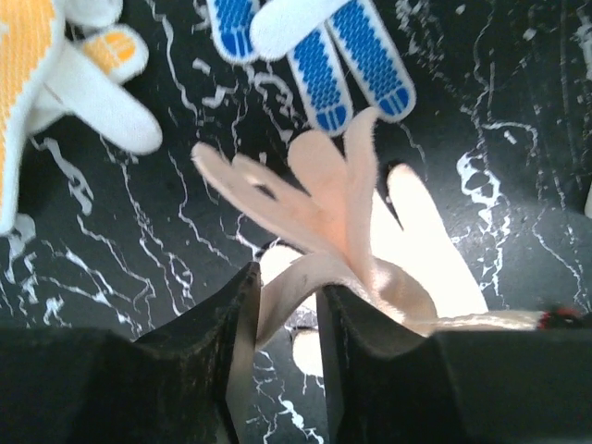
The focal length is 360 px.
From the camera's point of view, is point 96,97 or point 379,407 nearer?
point 379,407

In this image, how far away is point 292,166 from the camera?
23.9cm

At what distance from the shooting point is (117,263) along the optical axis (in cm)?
25.0

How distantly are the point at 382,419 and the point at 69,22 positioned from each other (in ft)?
0.85

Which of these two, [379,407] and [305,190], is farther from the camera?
[305,190]

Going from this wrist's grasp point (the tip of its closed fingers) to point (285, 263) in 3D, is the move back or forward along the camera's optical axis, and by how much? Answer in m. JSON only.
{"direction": "forward", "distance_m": 0.103}

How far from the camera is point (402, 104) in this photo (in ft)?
0.77

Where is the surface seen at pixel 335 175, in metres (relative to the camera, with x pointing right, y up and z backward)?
(0.029, 0.031, -0.226)

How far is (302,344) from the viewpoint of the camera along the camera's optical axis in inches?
10.32

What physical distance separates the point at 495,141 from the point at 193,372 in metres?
0.26

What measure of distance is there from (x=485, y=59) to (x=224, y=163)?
0.18 m

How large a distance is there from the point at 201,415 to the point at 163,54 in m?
0.22

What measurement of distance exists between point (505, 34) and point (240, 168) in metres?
0.19

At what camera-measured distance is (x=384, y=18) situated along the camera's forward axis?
0.23 metres

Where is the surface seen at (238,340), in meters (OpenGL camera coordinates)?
(-0.012, -0.027, -0.086)

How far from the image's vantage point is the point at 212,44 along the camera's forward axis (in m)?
0.22

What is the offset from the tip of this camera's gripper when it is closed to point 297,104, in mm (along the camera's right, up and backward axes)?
(6, 96, -84)

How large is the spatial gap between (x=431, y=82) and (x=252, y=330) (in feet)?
0.66

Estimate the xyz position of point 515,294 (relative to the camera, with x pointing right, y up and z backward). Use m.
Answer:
(0.170, -0.052, -0.270)

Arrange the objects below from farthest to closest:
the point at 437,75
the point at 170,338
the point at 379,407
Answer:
the point at 437,75 → the point at 170,338 → the point at 379,407

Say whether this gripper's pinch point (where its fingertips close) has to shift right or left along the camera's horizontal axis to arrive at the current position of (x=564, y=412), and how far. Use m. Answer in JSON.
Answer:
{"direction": "right", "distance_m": 0.024}

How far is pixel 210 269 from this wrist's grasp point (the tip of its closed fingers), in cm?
11.8

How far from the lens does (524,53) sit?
23.3 cm

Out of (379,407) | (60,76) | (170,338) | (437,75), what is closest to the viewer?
(379,407)

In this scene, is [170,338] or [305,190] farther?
[305,190]

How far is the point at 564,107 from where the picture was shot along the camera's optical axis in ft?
0.79

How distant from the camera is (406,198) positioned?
24.4 centimetres
